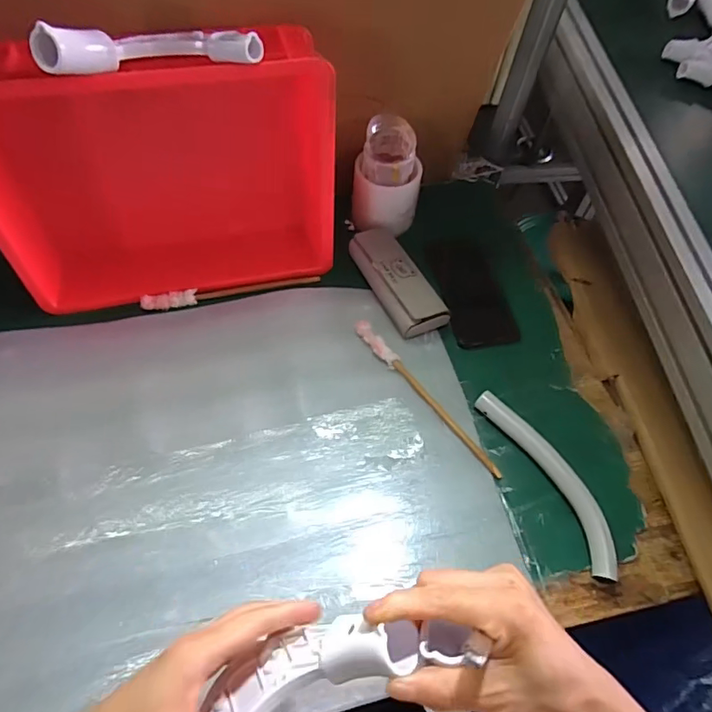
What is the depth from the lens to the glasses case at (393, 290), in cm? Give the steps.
Edges: (364, 231), (431, 331)
True size across the line of sight ≈ 14.9 cm
Size in pixels = sqrt((431 - 364)^2 + (331 - 231)^2) = 120 px
Focal length ≈ 510 px
Depth = focal length * true size / size in pixels = 510 * 14.9 / 120 = 63.3 cm
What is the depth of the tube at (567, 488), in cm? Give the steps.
Edges: (486, 390), (617, 580)
True size across the line of sight ≈ 23.4 cm
Size in pixels = sqrt((617 - 486)^2 + (580 - 390)^2) = 231 px
Depth = focal length * true size / size in pixels = 510 * 23.4 / 231 = 51.7 cm
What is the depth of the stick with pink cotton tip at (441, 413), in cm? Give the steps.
Edges: (356, 322), (499, 479)
True size across the line of sight ≈ 23.1 cm
Size in pixels = sqrt((499 - 356)^2 + (479 - 322)^2) = 212 px
Depth = focal length * true size / size in pixels = 510 * 23.1 / 212 = 55.6 cm
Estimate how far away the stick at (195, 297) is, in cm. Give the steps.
Edges: (140, 306), (320, 277)
True size across the line of sight ≈ 22.3 cm
Size in pixels = sqrt((320 - 140)^2 + (306 - 277)^2) = 182 px
Depth = focal length * true size / size in pixels = 510 * 22.3 / 182 = 62.5 cm
